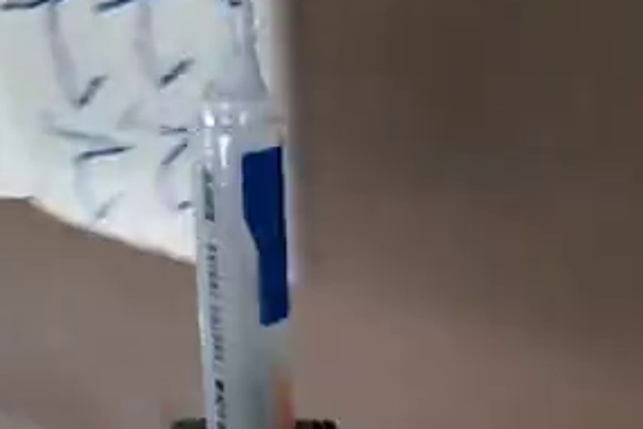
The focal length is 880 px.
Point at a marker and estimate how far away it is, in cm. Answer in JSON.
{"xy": [242, 265], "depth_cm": 13.0}
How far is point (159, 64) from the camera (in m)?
0.340
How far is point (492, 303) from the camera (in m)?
0.328
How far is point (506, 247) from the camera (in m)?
0.310
